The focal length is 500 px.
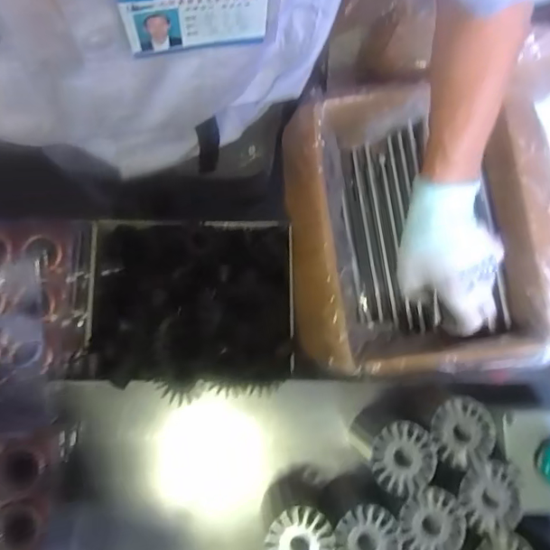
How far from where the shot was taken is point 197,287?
0.498 metres

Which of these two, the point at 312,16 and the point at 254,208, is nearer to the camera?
the point at 312,16

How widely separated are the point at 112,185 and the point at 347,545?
0.731 m

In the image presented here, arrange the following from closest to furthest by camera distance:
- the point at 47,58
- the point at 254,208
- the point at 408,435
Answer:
the point at 47,58 < the point at 408,435 < the point at 254,208

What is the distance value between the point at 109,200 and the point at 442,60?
26.42 inches

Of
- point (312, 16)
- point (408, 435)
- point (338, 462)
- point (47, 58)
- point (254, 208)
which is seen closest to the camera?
point (47, 58)

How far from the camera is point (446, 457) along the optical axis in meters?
0.431

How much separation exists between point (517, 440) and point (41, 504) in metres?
0.409

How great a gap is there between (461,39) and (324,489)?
0.415m

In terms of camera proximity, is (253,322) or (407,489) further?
(253,322)

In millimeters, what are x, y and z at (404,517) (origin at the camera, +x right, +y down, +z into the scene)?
(101, 191, 422)

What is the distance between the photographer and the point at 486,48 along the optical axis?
395 millimetres

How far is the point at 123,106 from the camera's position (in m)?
0.385

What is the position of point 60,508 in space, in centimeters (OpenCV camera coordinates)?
(-19.4, 21.0, 46.3)

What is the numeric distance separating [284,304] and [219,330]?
0.083 metres

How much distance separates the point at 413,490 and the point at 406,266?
195mm

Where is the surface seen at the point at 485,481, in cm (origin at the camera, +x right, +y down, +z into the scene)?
(17.0, 16.6, 43.3)

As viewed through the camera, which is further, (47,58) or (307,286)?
(307,286)

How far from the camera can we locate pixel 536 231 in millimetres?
523

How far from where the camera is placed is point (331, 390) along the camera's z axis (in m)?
0.514

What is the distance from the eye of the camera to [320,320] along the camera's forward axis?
0.521m

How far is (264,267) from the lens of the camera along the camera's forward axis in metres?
0.539

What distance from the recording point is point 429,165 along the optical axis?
45.7cm
